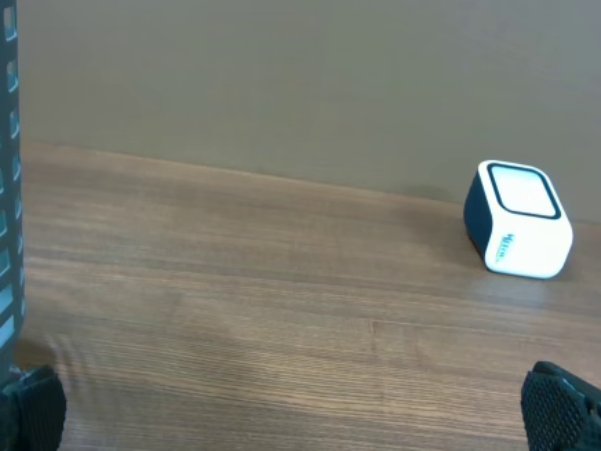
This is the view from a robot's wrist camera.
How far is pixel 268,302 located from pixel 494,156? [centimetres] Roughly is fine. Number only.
40
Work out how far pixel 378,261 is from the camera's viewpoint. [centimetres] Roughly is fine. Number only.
47
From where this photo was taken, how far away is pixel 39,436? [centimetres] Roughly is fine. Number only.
8
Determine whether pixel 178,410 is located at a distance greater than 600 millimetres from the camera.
nope
